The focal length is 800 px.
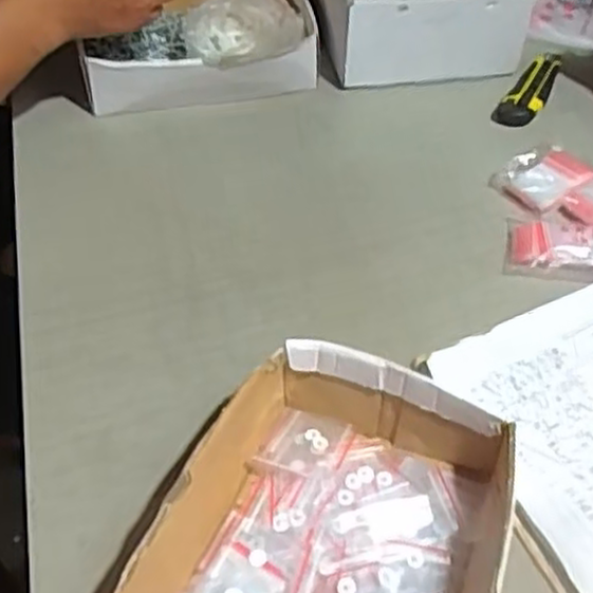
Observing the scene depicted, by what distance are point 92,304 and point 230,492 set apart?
19.7 cm

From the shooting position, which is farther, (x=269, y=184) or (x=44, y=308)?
(x=269, y=184)

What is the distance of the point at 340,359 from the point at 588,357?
19.7cm

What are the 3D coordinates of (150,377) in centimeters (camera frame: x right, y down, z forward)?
(-10.4, 5.7, 59.5)

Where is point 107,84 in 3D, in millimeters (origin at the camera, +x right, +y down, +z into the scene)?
(-180, -204, 760)

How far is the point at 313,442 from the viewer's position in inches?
21.17

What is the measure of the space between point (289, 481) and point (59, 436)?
15.7cm

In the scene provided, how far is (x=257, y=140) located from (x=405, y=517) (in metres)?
0.400

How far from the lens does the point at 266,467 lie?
52.5 cm

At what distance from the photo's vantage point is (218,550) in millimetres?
495

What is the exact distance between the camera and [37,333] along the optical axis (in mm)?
600

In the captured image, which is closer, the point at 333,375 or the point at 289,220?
the point at 333,375

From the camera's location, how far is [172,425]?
57.2 centimetres

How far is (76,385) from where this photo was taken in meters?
0.583

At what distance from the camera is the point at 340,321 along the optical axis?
0.613 metres

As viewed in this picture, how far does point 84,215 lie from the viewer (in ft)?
2.237

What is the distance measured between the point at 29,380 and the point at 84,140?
26.4cm

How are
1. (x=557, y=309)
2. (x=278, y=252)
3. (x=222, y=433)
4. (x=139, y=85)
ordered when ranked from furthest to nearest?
(x=139, y=85) → (x=278, y=252) → (x=557, y=309) → (x=222, y=433)

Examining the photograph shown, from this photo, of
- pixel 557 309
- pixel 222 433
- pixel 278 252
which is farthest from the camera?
pixel 278 252

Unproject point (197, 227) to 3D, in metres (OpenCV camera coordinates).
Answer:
(-0.084, -0.060, 0.685)

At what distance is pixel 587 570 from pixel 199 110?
53.4cm

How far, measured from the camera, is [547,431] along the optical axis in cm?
54.6

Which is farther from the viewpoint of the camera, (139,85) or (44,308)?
(139,85)
